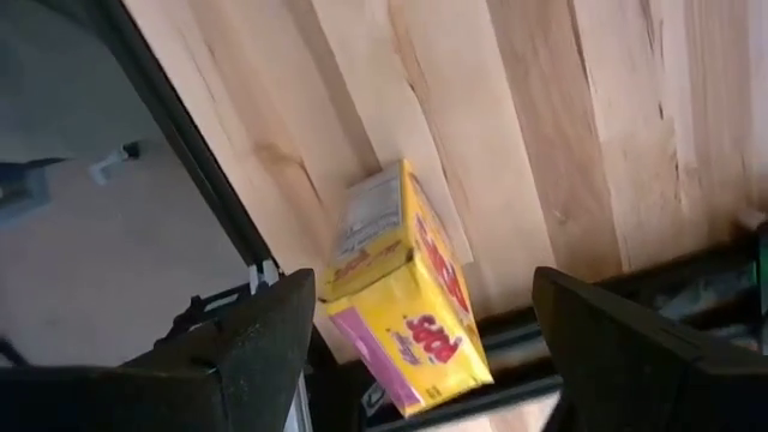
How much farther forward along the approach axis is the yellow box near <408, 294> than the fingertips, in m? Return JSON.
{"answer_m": 0.024}
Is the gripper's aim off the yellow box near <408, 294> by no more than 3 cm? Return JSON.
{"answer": true}
